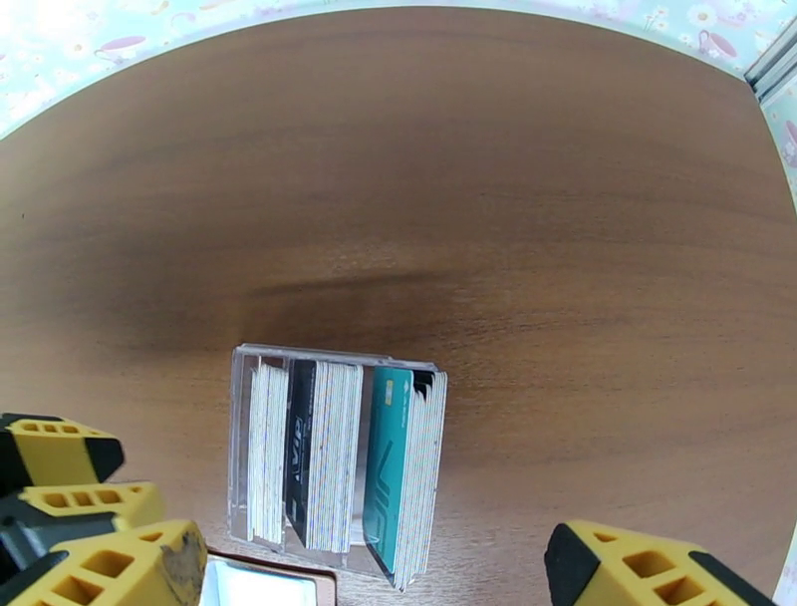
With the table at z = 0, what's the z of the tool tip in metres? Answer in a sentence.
The drop is 0.151 m.
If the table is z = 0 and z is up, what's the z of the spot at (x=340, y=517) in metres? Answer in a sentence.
It's 0.065 m up.
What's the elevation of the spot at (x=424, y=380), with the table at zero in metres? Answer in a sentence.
It's 0.078 m up.
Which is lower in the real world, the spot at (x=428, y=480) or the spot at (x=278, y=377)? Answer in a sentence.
It's the spot at (x=278, y=377).
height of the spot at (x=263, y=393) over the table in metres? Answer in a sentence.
Its height is 0.057 m.
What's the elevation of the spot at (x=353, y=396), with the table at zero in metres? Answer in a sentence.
Its height is 0.066 m.
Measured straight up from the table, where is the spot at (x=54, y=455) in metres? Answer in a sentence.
It's 0.118 m up.
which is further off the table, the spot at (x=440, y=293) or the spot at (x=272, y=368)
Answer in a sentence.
It's the spot at (x=272, y=368).
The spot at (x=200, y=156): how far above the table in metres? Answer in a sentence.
Its height is 0.000 m.
